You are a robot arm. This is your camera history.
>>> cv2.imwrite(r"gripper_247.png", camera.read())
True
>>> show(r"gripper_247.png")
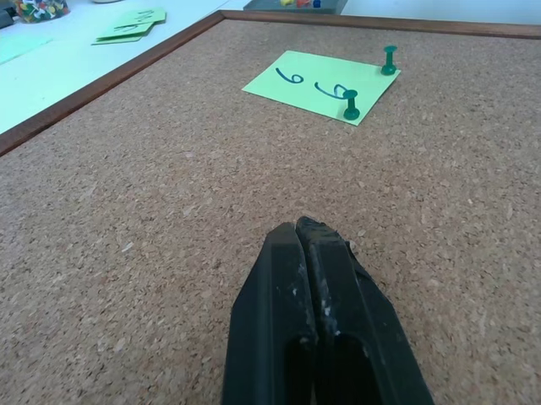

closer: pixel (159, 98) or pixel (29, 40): pixel (159, 98)
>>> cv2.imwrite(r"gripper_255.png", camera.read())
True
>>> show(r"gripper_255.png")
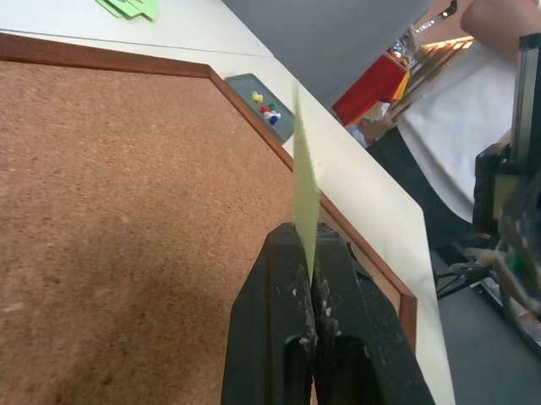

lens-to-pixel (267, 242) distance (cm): 7.7
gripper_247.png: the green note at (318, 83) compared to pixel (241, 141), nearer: pixel (241, 141)
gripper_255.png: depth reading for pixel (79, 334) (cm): 10.6
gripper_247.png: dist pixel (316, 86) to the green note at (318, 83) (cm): 0.3
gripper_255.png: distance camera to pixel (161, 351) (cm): 12.0
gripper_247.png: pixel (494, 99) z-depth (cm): 16.0
